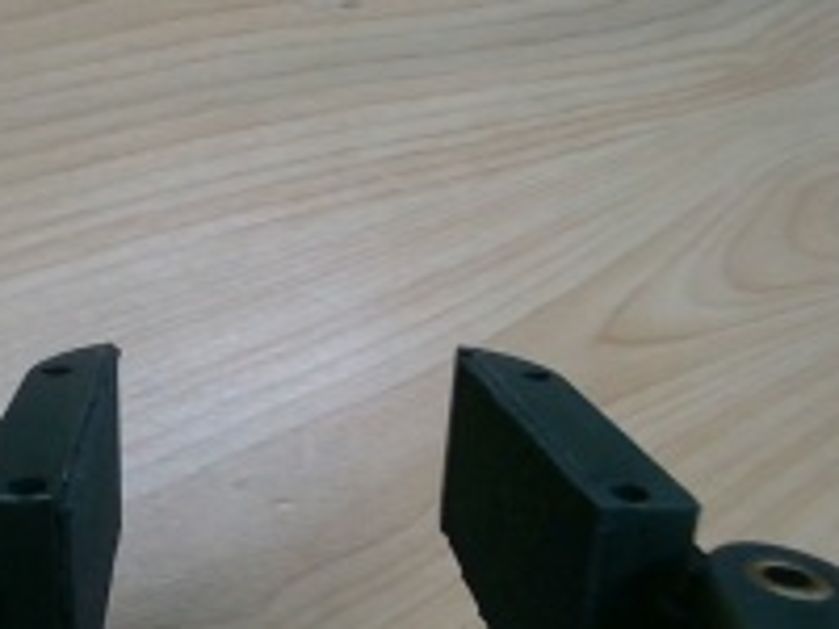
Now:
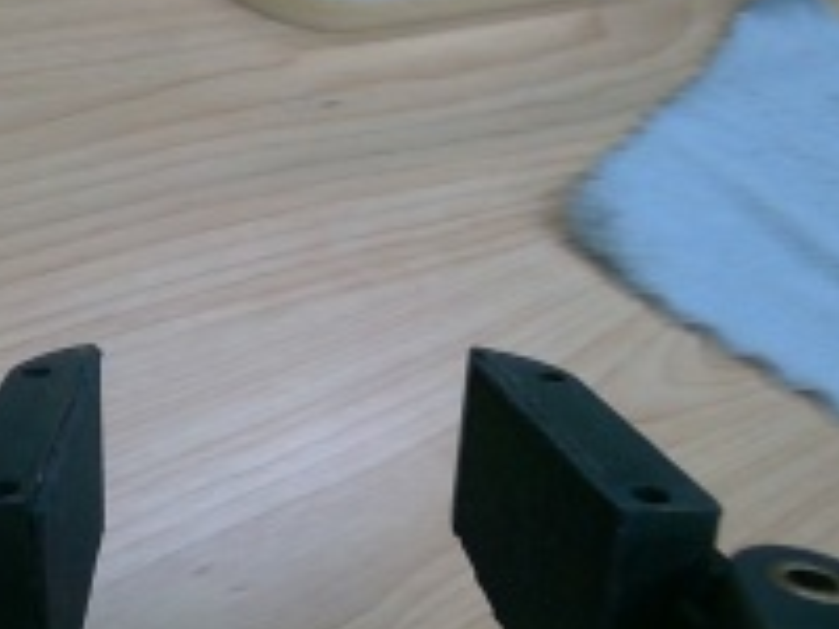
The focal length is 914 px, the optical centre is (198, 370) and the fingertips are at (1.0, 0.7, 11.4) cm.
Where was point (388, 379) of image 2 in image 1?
[419, 290]
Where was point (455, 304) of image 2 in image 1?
[484, 215]
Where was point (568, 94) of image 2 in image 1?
[587, 4]
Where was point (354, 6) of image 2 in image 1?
out of view
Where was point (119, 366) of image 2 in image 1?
[146, 272]
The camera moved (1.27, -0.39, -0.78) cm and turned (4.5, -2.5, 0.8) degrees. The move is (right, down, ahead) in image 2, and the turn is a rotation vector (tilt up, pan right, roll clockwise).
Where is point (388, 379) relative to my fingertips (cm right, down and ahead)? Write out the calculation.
Match in image 1: (419, 290)
Lens distortion: small
Without the rotation = (419, 290) rotated by (-4.5, 2.5, -0.8) degrees = (460, 358)
Disparity in x = 460 - 388 = 72 px
Pixels from centre = 460 - 198 = 262 px
Depth = (focal length * move right - pixels from centre * move ahead) / disparity = (914 * 1.27 - 262 * (-0.78)) / 72 = (1160.78 - (-204.36)) / 72 = 1365.14 / 72 = 19.0 cm
Right of the camera = (x - centre x) * depth / focal length = (388 - 198) * 19.0 / 914 = 3.9 cm
Down from the camera = (y - centre y) * depth / focal length = (379 - 370) * 19.0 / 914 = 0.2 cm
Offset = (right, down, depth) - fingertips = (3.9, 0.2, 19.0) - (1.0, 0.7, 11.4) = (2.9, -0.5, 7.6) cm
Between the fingers? no
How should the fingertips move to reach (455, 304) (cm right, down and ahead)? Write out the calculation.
Match in image 1: (484, 215)
Lens distortion: small
Without the rotation = (484, 215) rotated by (-4.5, 2.5, -0.8) degrees = (523, 282)
Disparity in x = 523 - 455 = 68 px
Pixels from centre = 523 - 198 = 325 px
Depth = (focal length * move right - pixels from centre * move ahead) / disparity = (914 * 1.27 - 325 * (-0.78)) / 68 = (1160.78 - (-253.5)) / 68 = 1414.28 / 68 = 20.8 cm
Right of the camera = (x - centre x) * depth / focal length = (455 - 198) * 20.8 / 914 = 5.8 cm
Down from the camera = (y - centre y) * depth / focal length = (304 - 370) * 20.8 / 914 = -1.5 cm
Offset = (right, down, depth) - fingertips = (5.8, -1.5, 20.8) - (1.0, 0.7, 11.4) = (4.8, -2.2, 9.4) cm
Between the fingers? no
